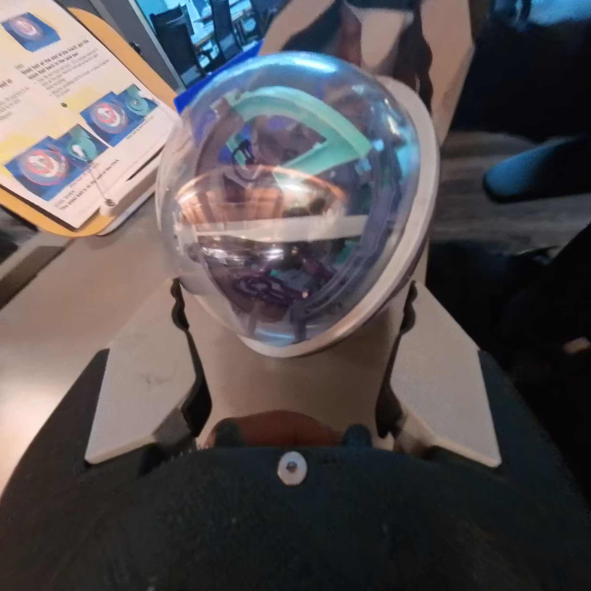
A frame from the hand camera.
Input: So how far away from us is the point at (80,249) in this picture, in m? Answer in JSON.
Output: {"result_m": 0.43}
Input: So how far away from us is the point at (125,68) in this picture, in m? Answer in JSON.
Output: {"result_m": 0.42}
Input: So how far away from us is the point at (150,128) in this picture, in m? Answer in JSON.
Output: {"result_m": 0.43}
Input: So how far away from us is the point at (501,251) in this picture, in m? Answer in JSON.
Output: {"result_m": 1.01}
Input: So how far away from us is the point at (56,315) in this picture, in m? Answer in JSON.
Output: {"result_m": 0.33}
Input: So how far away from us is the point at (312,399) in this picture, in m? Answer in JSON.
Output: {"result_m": 0.17}
